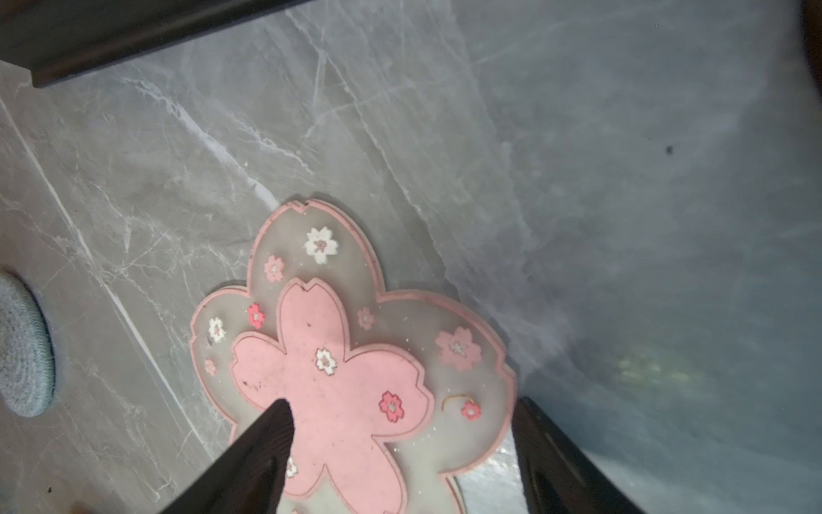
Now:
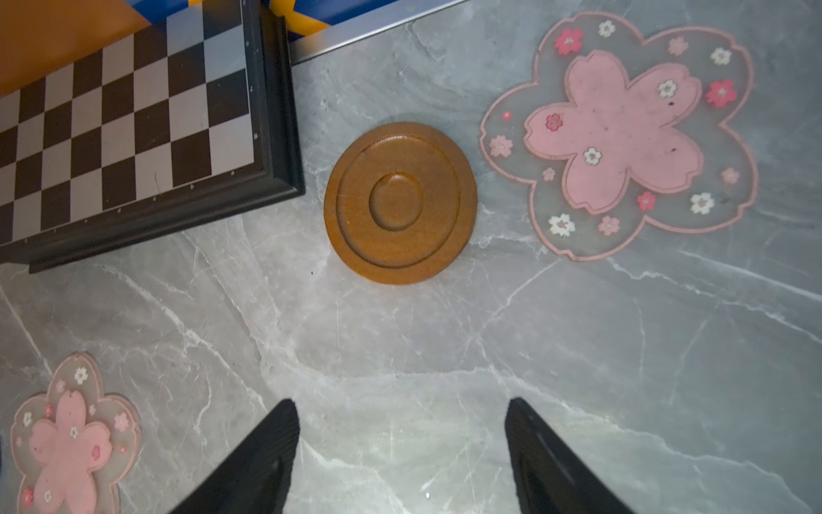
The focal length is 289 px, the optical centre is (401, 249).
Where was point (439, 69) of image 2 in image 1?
out of view
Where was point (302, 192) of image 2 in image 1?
out of view
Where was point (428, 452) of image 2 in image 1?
out of view
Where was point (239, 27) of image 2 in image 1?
out of view
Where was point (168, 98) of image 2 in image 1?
out of view
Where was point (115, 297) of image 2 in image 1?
[164, 146]
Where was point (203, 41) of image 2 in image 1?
out of view
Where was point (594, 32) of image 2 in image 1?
out of view
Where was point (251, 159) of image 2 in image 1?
out of view
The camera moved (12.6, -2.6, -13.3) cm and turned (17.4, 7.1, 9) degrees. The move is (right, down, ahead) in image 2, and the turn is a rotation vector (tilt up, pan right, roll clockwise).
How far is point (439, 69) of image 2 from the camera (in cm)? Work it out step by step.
In image 1: out of view, so can't triangulate
Depth ≈ 21.8 cm
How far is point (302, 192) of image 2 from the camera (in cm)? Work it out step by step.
In image 1: out of view, so can't triangulate
Depth ≈ 23.0 cm
